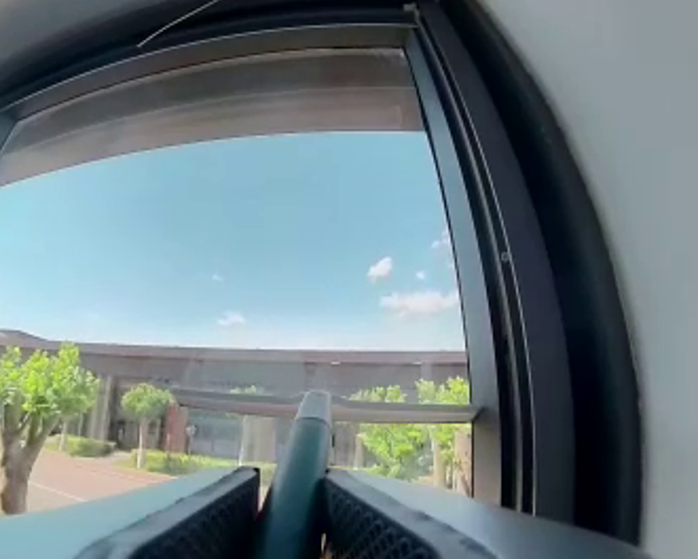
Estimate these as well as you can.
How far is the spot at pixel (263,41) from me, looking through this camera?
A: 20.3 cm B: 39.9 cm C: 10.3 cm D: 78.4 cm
B
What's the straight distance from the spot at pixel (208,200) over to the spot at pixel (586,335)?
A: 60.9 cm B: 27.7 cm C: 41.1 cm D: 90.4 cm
C
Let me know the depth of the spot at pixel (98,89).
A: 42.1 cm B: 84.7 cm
A
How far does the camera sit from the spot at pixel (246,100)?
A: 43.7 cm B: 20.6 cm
A
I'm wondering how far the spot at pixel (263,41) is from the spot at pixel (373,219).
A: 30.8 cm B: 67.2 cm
A
